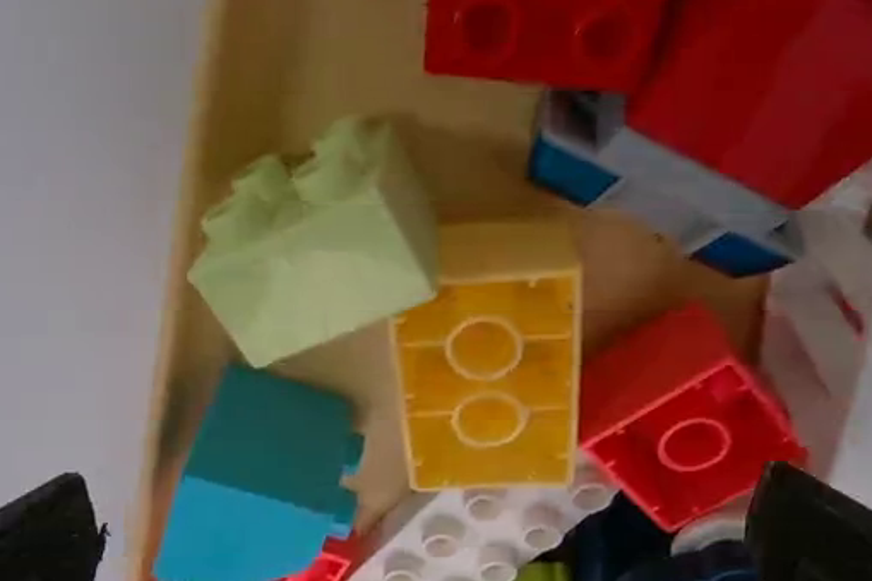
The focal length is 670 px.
<question>The small red block at (692,410): how wide? Round it. Say it as you would aloud.</question>
<answer>Three centimetres.</answer>
<question>Which is farther out, the yellow block at (487,403) or the pale green block at (322,247)?</question>
<answer>The yellow block.</answer>
